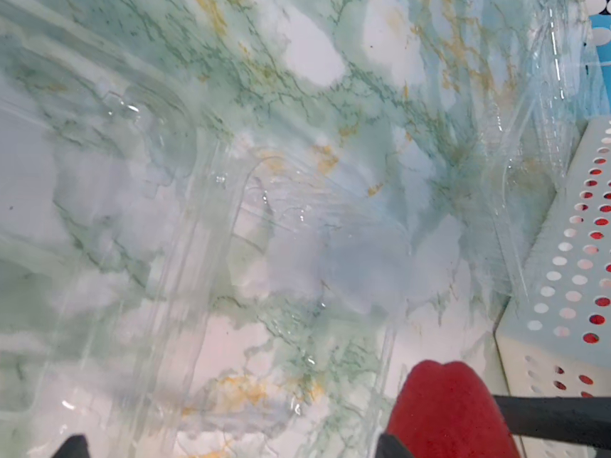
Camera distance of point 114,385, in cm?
around 14.0 centimetres
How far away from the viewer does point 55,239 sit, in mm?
around 121 millimetres
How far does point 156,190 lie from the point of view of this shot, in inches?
around 5.7 inches
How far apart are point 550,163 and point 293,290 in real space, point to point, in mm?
around 316 millimetres
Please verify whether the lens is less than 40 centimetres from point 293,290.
yep
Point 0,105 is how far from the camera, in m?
around 0.107 metres
